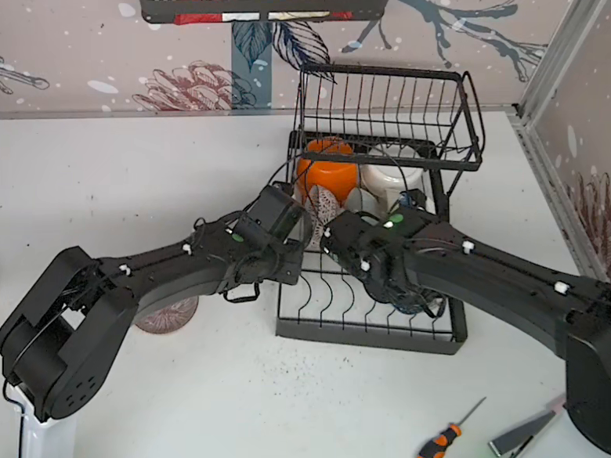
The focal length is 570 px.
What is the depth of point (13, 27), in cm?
111.9
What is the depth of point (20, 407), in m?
0.542
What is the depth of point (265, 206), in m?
0.737
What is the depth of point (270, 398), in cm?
85.4
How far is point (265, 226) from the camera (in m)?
0.731
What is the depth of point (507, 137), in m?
1.205
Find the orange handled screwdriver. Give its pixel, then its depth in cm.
(434, 452), 79.0 cm
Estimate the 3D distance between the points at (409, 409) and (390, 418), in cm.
3.4
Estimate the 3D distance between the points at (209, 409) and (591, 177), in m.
0.810
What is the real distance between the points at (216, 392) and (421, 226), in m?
0.427
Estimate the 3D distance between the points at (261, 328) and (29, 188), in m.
0.537
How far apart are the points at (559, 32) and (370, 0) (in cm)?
45.1
